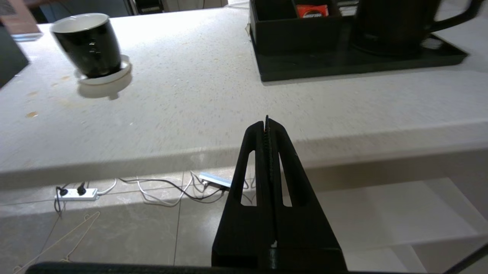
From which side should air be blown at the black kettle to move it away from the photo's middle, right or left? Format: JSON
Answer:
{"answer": "left"}
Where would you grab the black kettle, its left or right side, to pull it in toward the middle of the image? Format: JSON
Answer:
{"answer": "left"}
